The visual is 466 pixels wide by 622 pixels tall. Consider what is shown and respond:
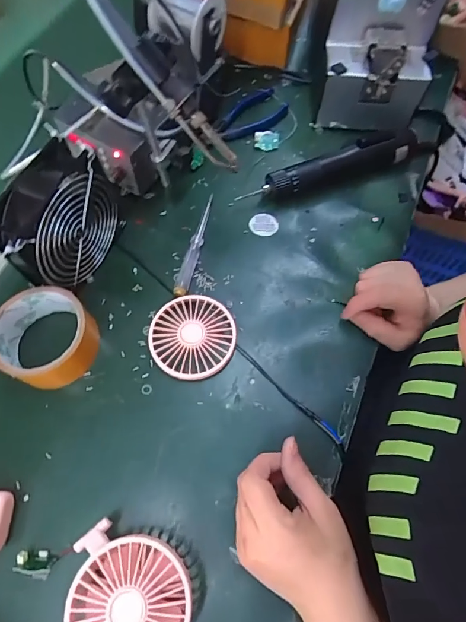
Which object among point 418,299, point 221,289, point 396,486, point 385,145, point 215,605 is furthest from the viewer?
point 385,145

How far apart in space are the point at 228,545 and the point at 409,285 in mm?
292

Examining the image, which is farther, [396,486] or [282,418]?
[282,418]

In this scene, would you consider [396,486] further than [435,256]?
No

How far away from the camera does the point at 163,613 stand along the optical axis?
0.275m

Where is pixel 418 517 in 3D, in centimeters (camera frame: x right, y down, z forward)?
(11.3, 12.6, 23.5)

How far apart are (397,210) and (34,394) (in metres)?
0.455

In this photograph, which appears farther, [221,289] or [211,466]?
[221,289]

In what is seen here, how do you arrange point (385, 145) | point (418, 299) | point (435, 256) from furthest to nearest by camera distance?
point (435, 256)
point (385, 145)
point (418, 299)

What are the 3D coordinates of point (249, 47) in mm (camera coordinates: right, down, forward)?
(22, -361, 530)

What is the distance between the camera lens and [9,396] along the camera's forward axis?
1.226ft

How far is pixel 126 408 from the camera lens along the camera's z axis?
37.4 centimetres

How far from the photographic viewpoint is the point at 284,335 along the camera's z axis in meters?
0.405

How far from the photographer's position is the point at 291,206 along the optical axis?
475mm

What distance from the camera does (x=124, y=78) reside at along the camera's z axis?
323 mm

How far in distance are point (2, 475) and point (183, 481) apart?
162 mm

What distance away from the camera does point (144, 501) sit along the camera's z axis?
345mm

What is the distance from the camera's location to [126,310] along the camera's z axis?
417 millimetres

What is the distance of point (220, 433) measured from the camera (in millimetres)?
367

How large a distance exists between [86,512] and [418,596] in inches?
10.33

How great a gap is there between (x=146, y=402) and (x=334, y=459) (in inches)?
7.28

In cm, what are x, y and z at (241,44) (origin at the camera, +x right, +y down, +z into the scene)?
(1.1, -35.9, 52.2)

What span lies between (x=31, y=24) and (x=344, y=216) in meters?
0.681
